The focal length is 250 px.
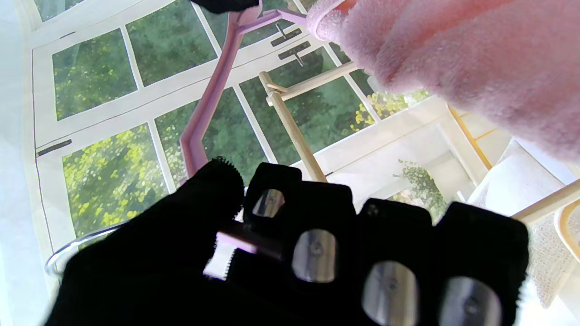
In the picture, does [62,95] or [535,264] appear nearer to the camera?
[535,264]

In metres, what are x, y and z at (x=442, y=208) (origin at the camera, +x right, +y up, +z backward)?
(0.266, -0.082, -0.451)

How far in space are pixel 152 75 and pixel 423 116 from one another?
0.578 meters

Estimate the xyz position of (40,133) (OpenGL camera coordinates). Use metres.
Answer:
(-0.514, 0.061, -0.487)

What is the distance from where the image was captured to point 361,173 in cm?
45.9

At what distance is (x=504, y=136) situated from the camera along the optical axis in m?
0.487

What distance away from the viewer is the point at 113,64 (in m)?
0.547

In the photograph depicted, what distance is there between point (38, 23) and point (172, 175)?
572 millimetres

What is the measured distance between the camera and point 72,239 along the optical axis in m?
0.411

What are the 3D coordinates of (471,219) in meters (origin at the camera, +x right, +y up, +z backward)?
(0.046, -0.014, -0.064)

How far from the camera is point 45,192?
440 millimetres

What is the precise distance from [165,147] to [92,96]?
22.1 centimetres

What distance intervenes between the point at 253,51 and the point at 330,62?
0.553 ft

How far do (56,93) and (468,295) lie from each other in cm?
74.5

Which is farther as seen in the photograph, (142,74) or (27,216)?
(142,74)

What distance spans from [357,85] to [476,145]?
10.28 inches

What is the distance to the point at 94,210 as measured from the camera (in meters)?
0.427

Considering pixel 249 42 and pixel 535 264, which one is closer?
pixel 535 264

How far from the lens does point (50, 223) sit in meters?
0.419

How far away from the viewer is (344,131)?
47.7 centimetres

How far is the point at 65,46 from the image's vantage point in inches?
22.38
